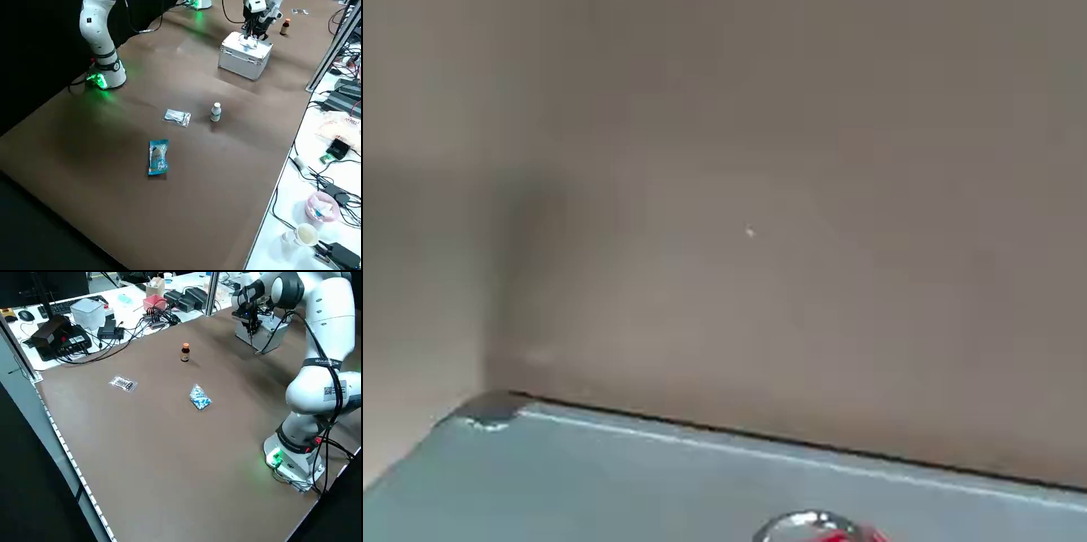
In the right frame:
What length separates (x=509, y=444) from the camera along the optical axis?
0.742 feet

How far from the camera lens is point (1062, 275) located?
7.84 inches

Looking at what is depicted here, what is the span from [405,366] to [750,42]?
0.491 feet

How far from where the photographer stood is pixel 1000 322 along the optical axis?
20.8 centimetres

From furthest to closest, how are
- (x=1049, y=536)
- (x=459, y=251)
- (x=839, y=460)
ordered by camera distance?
1. (x=459, y=251)
2. (x=839, y=460)
3. (x=1049, y=536)

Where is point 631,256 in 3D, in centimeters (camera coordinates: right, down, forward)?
(-2.4, -0.4, 23.4)

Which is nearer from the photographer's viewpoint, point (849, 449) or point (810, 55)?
point (810, 55)

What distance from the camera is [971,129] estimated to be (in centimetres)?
19.4

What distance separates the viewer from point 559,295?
24.5 centimetres

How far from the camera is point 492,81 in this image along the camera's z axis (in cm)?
22.8

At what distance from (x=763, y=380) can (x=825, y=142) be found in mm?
69

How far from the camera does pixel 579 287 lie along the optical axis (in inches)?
9.55

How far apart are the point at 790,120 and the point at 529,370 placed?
0.366 feet

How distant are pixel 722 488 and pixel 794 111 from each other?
94 mm

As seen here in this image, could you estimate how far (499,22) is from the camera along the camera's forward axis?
8.70 inches

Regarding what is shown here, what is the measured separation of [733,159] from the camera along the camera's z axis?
215 millimetres

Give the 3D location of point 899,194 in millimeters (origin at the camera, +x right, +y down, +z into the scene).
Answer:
(43, -19, 205)

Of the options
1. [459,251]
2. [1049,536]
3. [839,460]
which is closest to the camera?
[1049,536]

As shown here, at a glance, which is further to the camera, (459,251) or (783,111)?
(459,251)

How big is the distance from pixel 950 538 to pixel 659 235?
0.108 meters

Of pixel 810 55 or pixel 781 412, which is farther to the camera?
pixel 781 412

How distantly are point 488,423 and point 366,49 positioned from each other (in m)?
0.101

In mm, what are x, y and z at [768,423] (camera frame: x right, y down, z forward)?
(13, 44, 240)
